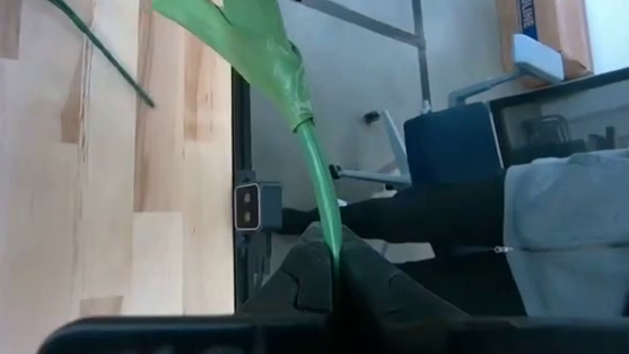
Operator: The spot at (314, 32) closer than the spot at (438, 97)?
(A) No
(B) Yes
Robot: B
Operator: Please tell me whether the spot at (448, 157) or the spot at (215, 108) is farther from the camera.
(A) the spot at (215, 108)
(B) the spot at (448, 157)
Robot: B
Operator: Looking from the camera, how much further away is the spot at (542, 212) than the spot at (68, 276)?
(A) 5.9 cm
(B) 12.0 cm
(C) 49.2 cm
(D) 24.3 cm
Robot: C
Operator: How far do you reckon the spot at (68, 276) is from the spot at (542, 212)?
(A) 82.8 cm
(B) 27.0 cm
(C) 39.2 cm
(D) 57.0 cm
Robot: A
Operator: Tell me how far into the scene the spot at (57, 129) sits, measured from the camera.
(A) 28.6 cm
(B) 58.3 cm
(C) 14.0 cm
Robot: A
